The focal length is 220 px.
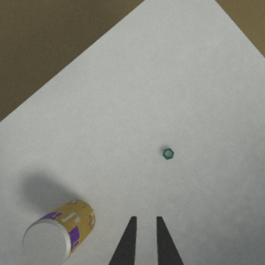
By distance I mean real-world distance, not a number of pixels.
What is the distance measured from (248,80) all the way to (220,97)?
58mm

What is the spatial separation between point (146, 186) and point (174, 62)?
0.24 m

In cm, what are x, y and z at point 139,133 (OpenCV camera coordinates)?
(1.4, 0.2, 41.6)

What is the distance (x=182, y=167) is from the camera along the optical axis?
1.311ft

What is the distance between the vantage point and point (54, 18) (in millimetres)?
1441

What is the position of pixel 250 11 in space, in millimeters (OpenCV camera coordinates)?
(688, -704, 1218)

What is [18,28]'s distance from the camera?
1.49m

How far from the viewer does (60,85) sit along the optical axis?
0.45m

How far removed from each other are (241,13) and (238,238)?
4.281 feet

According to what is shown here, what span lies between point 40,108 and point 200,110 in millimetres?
313

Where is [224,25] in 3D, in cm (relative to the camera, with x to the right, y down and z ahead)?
(17.0, -19.8, 39.1)

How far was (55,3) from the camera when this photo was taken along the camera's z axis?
1442mm

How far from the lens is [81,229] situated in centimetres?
36.2

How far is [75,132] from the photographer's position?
0.44 m

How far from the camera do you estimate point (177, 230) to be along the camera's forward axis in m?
0.40

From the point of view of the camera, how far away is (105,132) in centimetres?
42.8
